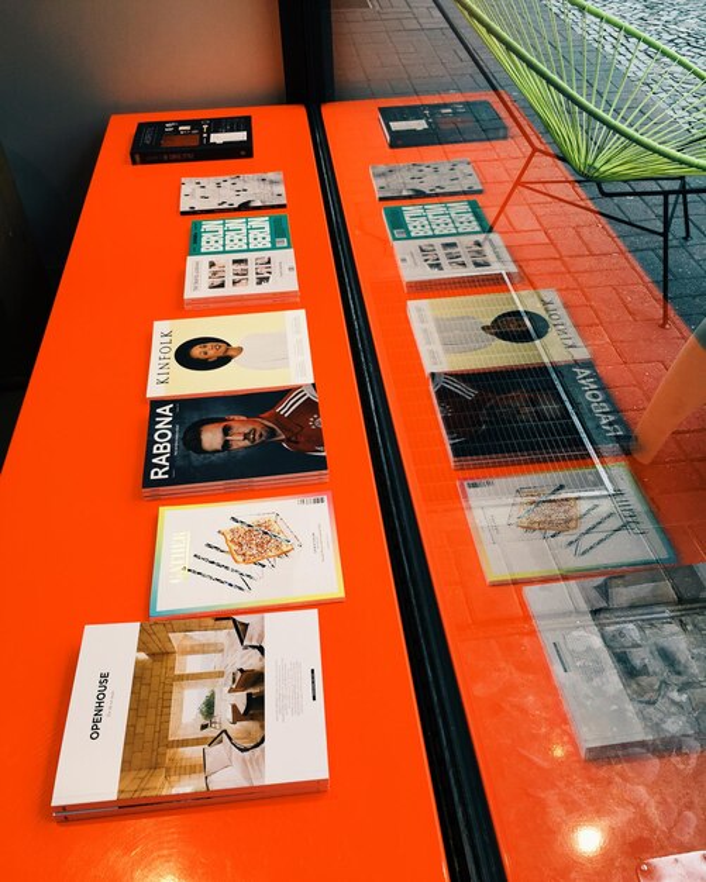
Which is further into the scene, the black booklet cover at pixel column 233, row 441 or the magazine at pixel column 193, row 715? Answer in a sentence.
When the black booklet cover at pixel column 233, row 441 and the magazine at pixel column 193, row 715 are compared by camera distance, the farther is the black booklet cover.
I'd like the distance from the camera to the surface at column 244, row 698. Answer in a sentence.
From the lens, the surface at column 244, row 698 is about 1.162 metres away.
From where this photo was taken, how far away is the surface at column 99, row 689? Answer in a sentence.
The depth of the surface at column 99, row 689 is 1.166 metres.
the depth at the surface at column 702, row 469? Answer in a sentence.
In camera coordinates, the surface at column 702, row 469 has a depth of 1.129 metres.
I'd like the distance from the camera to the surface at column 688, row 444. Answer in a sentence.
The depth of the surface at column 688, row 444 is 1.146 metres.
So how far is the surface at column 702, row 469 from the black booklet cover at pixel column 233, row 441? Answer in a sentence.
The estimated distance from the black booklet cover at pixel column 233, row 441 to the surface at column 702, row 469 is 0.619 metres.
